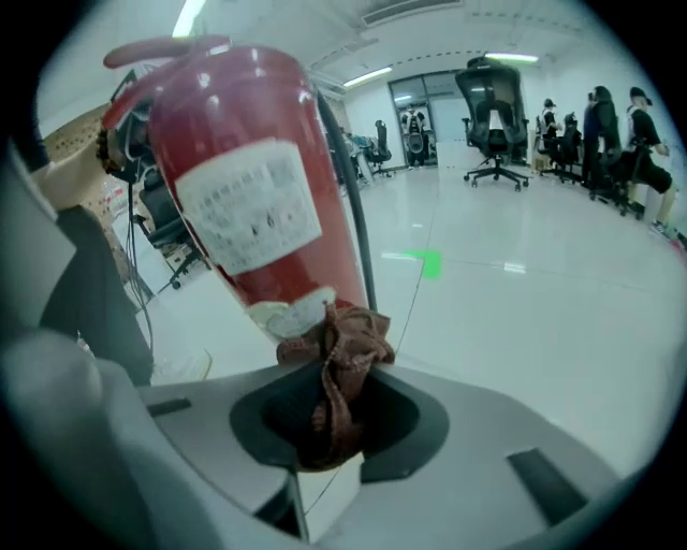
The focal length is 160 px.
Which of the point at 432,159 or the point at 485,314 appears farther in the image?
the point at 432,159

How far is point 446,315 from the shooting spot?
1.021ft

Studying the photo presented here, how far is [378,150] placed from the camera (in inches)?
115.44

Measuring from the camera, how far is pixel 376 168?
343.4cm

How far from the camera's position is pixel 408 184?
1.700 meters

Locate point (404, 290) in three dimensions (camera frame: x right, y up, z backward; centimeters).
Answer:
(16.1, -4.9, -40.7)

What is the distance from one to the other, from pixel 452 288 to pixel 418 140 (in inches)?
188.84

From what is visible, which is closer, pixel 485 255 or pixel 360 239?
pixel 360 239

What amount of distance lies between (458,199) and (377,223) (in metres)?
0.651

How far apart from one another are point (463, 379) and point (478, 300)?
0.194 meters

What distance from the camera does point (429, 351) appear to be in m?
0.262

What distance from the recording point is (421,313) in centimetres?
33.7

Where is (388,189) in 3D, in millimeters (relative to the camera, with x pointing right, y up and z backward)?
(506, 916, -1659)

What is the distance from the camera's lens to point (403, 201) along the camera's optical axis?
1.109 metres

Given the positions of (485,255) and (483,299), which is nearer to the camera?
(483,299)

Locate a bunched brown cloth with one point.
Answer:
(334, 345)

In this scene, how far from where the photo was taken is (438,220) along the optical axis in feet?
2.305

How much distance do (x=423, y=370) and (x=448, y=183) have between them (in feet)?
6.195
